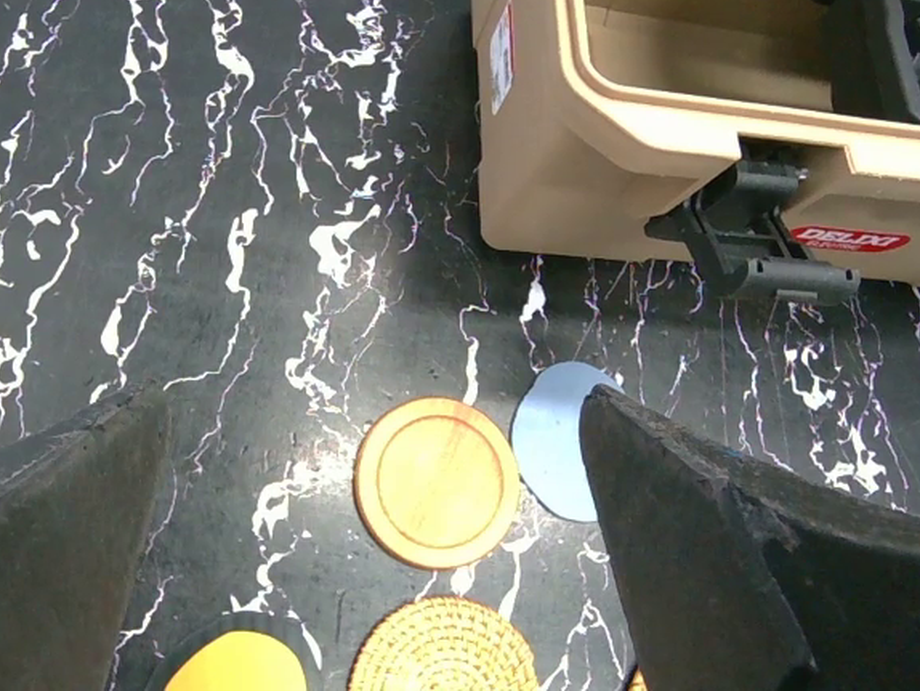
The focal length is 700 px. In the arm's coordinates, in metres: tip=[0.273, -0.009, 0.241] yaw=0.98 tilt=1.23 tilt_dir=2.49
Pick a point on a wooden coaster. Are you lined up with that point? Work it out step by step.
Wooden coaster: pixel (438, 481)
Where the gripper would land if lowered straight down: (294, 495)
Error right in the picture ≈ 0.075 m
Error up in the picture ≈ 0.008 m
Picture right, in the arm's axes = (cos(yaw), sin(yaw)) = (cos(0.98), sin(0.98)) = (0.557, 0.830)
Picture up, in the arm's axes = (-sin(yaw), cos(yaw)) = (-0.830, 0.557)
Move = error right × picture right + error up × picture up = 0.075 × (0.557, 0.830) + 0.008 × (-0.830, 0.557) = (0.035, 0.067) m
New position = tip + move = (0.273, -0.009) + (0.035, 0.067) = (0.308, 0.058) m
Distance to move = √(0.035² + 0.067²) = 0.076 m
Lined up (within 0.02 m)? 0.076 ≥ 0.02, so no
